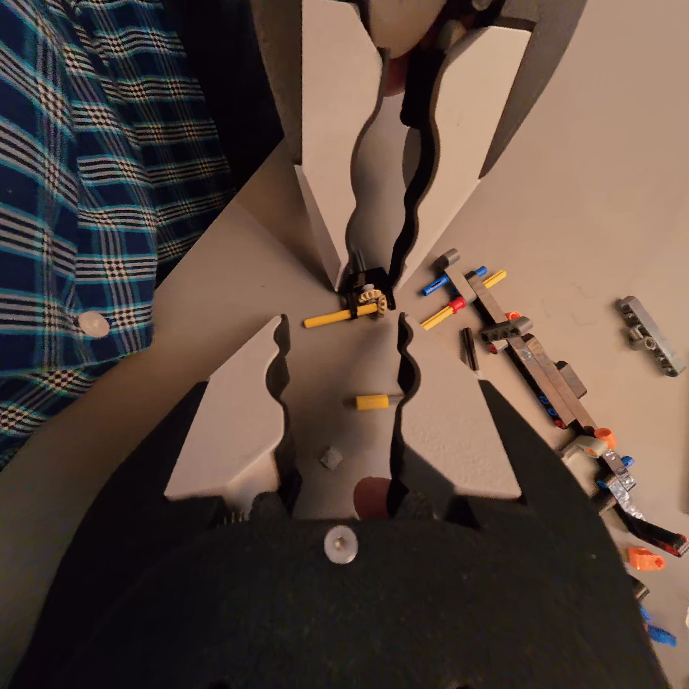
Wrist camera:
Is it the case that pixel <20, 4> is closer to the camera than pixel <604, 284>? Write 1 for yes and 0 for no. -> 1
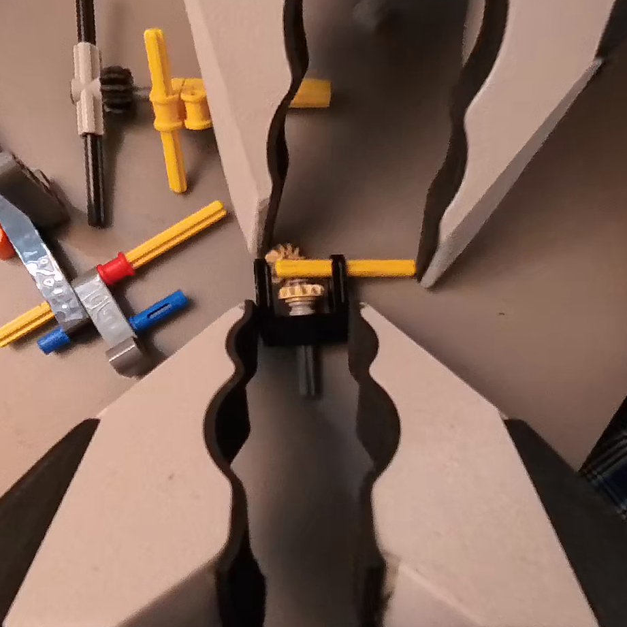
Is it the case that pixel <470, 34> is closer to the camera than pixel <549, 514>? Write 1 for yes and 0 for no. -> 0
